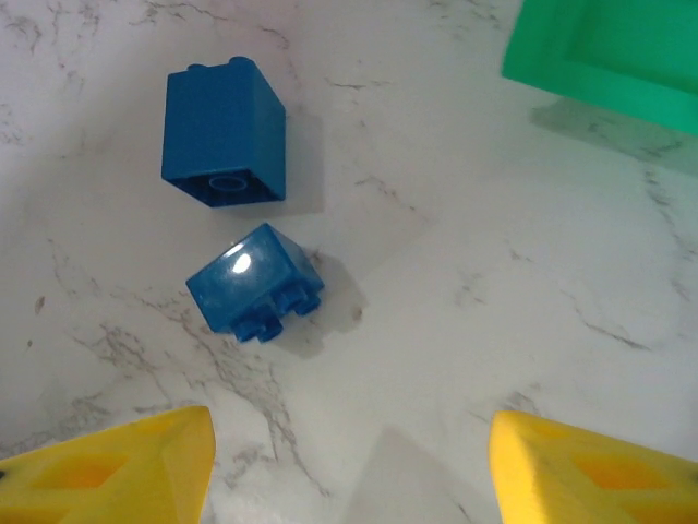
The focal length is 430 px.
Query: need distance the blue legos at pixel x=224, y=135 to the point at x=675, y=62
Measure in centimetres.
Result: The 3D distance between the blue legos at pixel x=224, y=135 and the point at x=675, y=62 comes to 12.5 cm.
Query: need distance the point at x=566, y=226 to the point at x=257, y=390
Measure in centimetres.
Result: The 3D distance between the point at x=566, y=226 and the point at x=257, y=390 comes to 11.9 cm.
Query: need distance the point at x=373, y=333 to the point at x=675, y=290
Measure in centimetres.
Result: The 3D distance between the point at x=373, y=333 and the point at x=675, y=290 comes to 9.4 cm.
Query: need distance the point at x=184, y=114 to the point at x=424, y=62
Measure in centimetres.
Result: The 3D distance between the point at x=184, y=114 and the point at x=424, y=62 comes to 8.9 cm.
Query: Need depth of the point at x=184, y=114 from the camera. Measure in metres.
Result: The range from the camera to the point at x=184, y=114 is 0.142 m.
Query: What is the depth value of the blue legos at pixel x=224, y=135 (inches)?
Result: Relative to the camera, the blue legos at pixel x=224, y=135 sits at a depth of 5.4 in.
